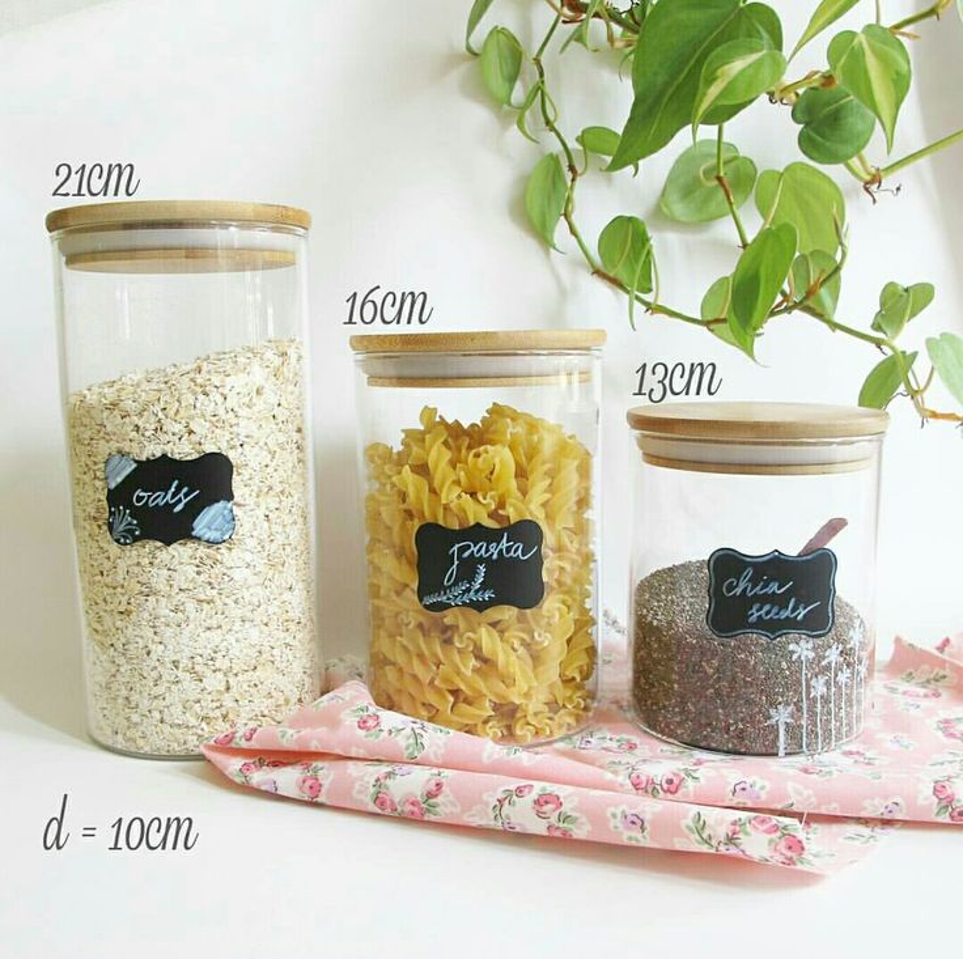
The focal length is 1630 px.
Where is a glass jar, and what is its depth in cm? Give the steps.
Position in the image: (189, 465)
Edge pixels: (177, 202), (196, 751)
Apparent size = sqrt((196 - 177)^2 + (751 - 202)^2) = 549 px
True size ≈ 21.5 cm
Depth = focal length * true size / apparent size = 1630 * 21.5 / 549 = 63.8 cm
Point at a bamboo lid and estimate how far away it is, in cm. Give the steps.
Position in the image: (174, 213)
Edge pixels: (49, 216), (308, 213)
Apparent size = sqrt((308 - 49)^2 + (216 - 213)^2) = 259 px
True size ≈ 9.8 cm
Depth = focal length * true size / apparent size = 1630 * 9.8 / 259 = 61.7 cm
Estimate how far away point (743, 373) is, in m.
0.765
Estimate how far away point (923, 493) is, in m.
0.792
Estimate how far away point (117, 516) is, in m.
0.625
